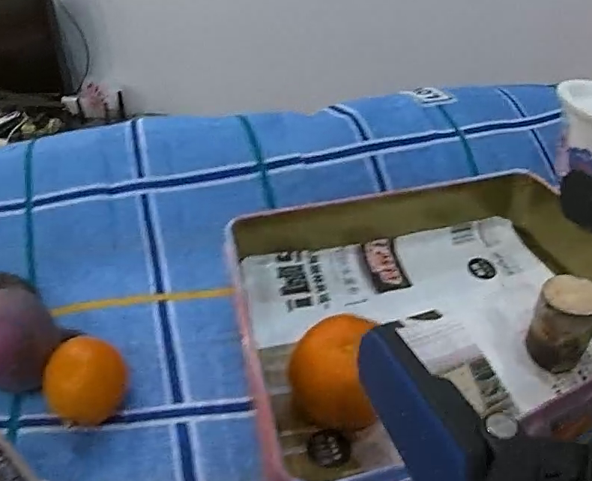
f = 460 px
The distance between the camera and the spot at pixel [271, 374] comes out to 0.206 m.
As for the spot at pixel [449, 333] and the spot at pixel [7, 97], the farther away is the spot at pixel [7, 97].
The spot at pixel [243, 377] and the spot at pixel [429, 458] sit about 0.138 m from each other.
Seen from the camera, the spot at pixel [17, 257] lies at a depth of 0.249 m.
In terms of distance to the camera, between the spot at pixel [243, 377] and the spot at pixel [429, 458] the larger belongs to the spot at pixel [243, 377].
By my estimate, the spot at pixel [375, 261] is 0.267 m from the camera.
